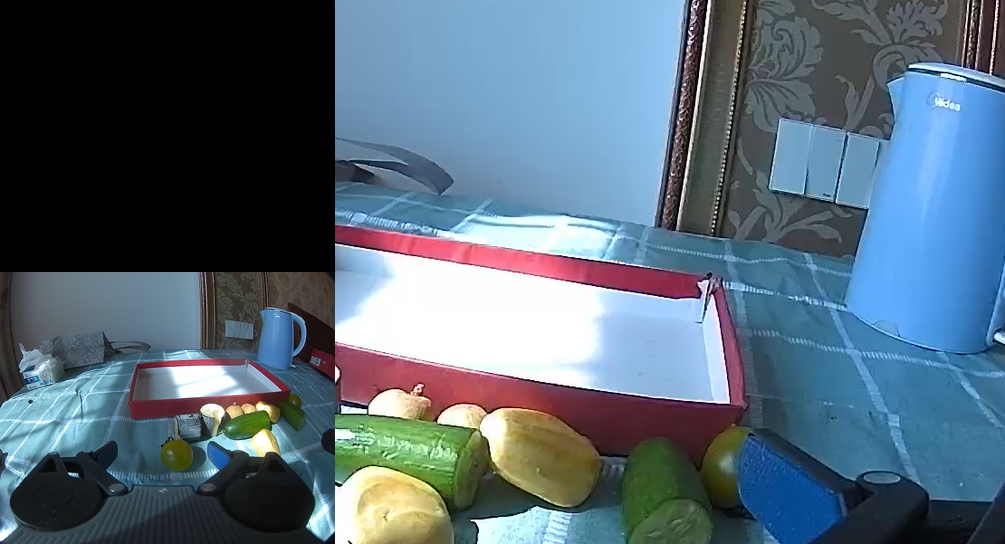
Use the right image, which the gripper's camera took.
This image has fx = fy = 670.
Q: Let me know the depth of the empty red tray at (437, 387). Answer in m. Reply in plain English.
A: From the lens, the empty red tray at (437, 387) is about 0.295m away.
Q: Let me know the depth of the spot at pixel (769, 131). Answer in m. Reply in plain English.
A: From the lens, the spot at pixel (769, 131) is about 0.820m away.
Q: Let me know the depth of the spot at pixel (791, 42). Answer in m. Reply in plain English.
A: From the lens, the spot at pixel (791, 42) is about 0.792m away.
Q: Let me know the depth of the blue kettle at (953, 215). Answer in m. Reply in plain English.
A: From the lens, the blue kettle at (953, 215) is about 0.534m away.
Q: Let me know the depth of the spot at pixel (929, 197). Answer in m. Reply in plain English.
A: From the lens, the spot at pixel (929, 197) is about 0.542m away.
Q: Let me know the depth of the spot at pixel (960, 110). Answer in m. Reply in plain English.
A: From the lens, the spot at pixel (960, 110) is about 0.515m away.
